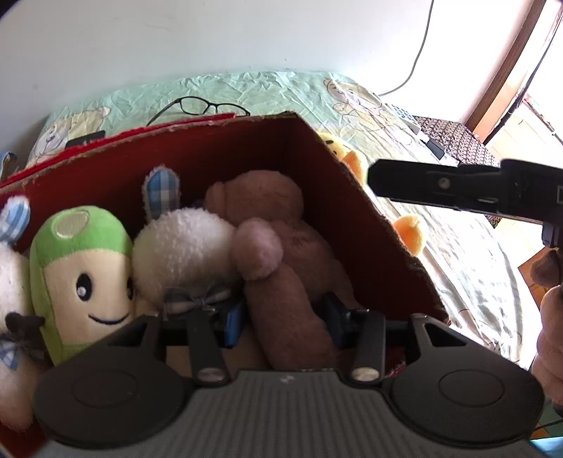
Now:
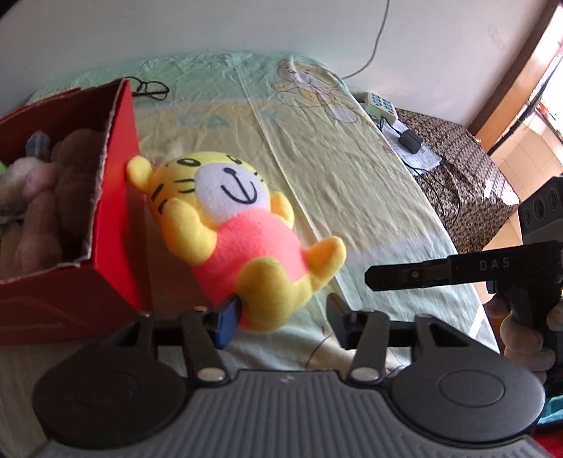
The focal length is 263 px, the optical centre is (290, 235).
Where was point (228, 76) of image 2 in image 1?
[290, 98]
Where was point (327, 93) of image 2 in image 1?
[378, 115]
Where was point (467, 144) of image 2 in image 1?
[470, 142]
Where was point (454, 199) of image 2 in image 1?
hidden
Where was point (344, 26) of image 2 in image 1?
[373, 44]
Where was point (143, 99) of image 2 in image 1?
hidden
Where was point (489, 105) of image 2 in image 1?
[484, 103]
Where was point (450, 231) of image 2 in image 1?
hidden
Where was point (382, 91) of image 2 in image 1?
[399, 101]
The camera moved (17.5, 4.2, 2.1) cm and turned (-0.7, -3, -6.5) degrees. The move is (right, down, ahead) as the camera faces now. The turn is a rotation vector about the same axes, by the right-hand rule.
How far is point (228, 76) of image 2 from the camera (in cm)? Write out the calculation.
In image 1: (290, 98)
Lens distortion: too large to triangulate
Depth by eye ≈ 43.8 cm
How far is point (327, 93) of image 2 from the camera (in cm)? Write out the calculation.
In image 1: (378, 115)
Lens distortion: too large to triangulate
Depth by eye ≈ 47.6 cm
